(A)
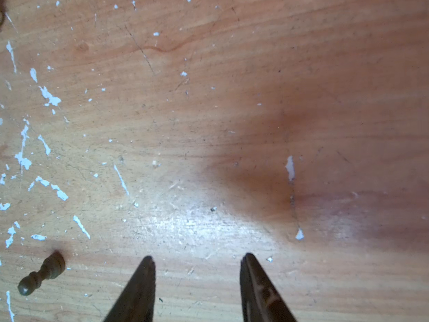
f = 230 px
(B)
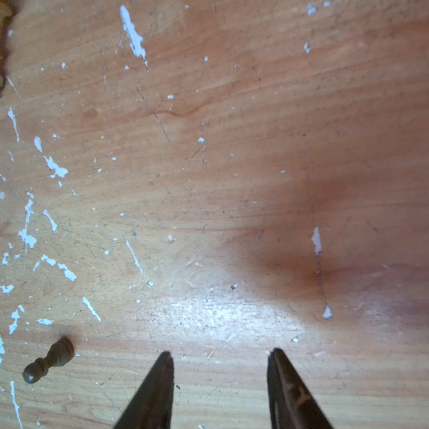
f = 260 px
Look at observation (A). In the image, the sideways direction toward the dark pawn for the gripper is left.
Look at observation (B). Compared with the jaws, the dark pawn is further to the left in the image.
